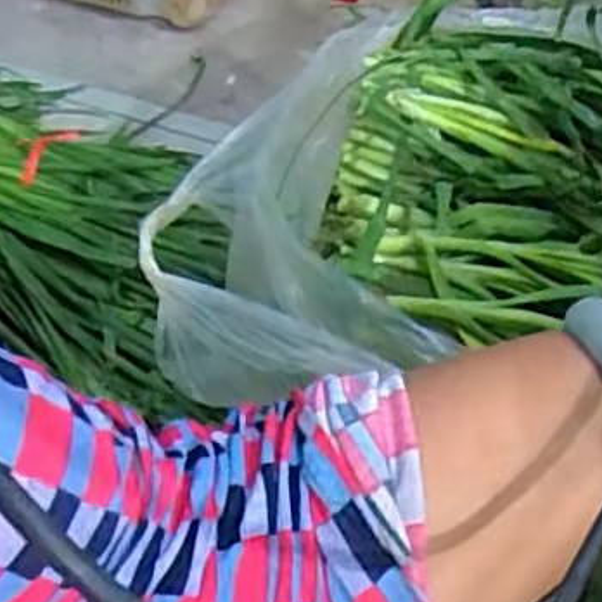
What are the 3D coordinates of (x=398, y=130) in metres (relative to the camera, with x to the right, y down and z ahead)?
(0.052, -0.090, 0.515)

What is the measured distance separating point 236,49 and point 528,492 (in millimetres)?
1108

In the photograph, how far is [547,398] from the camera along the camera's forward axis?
29.0cm

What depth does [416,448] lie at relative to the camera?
0.925 feet

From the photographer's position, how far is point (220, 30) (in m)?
1.321

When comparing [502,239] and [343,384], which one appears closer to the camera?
[343,384]

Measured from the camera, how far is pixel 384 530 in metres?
0.273

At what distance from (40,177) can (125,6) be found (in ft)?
1.812

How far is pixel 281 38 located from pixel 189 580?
1.108 meters

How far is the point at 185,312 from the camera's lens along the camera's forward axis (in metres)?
0.476

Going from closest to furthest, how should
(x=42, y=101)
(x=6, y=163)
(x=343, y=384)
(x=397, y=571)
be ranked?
(x=397, y=571)
(x=343, y=384)
(x=6, y=163)
(x=42, y=101)

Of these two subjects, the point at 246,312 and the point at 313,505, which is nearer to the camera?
the point at 313,505

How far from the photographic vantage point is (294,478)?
0.938 ft

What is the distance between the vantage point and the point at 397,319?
0.416 meters

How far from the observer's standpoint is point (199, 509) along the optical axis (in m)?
0.266

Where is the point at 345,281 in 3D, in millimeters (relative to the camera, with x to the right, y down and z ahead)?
(19, -9, 426)

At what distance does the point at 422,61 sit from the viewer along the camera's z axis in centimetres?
58.2

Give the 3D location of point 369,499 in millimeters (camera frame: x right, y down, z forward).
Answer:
(19, 55, 273)

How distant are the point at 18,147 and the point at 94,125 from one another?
295mm

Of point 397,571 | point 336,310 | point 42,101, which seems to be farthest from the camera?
point 42,101

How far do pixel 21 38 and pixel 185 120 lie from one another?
0.327m

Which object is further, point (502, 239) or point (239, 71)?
point (239, 71)

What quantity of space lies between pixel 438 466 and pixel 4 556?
0.406 ft
